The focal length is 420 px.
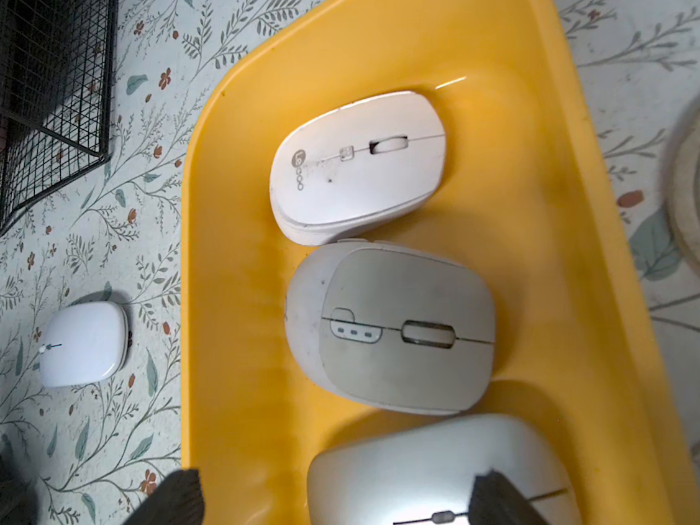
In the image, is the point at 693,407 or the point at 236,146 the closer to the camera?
the point at 693,407

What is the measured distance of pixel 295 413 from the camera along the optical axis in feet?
0.701

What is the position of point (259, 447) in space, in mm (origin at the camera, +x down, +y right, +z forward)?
(80, -43, 195)

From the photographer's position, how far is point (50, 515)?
327 millimetres

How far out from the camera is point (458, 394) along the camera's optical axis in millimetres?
158

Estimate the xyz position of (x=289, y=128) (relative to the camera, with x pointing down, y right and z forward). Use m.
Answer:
(-0.067, -0.033, 0.221)

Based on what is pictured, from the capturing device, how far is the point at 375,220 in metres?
0.192

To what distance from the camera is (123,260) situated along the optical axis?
33.0 cm

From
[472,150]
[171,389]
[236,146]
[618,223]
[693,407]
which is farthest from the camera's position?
[171,389]

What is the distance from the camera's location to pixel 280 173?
21.0 centimetres

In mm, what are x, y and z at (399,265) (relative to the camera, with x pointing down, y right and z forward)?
(1, 19, 165)

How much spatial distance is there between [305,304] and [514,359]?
3.49 inches

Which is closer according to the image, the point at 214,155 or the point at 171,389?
the point at 214,155

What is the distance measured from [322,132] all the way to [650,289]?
0.148m

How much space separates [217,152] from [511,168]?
13.9cm

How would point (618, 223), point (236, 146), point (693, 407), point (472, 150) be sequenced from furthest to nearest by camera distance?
point (236, 146), point (472, 150), point (693, 407), point (618, 223)

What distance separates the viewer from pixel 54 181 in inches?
16.33

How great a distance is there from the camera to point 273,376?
21.1 cm

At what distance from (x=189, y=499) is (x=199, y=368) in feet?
0.314

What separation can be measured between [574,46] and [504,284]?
0.328 feet

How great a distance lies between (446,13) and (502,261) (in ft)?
0.315

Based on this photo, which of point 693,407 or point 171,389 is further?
point 171,389

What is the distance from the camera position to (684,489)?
0.302 ft
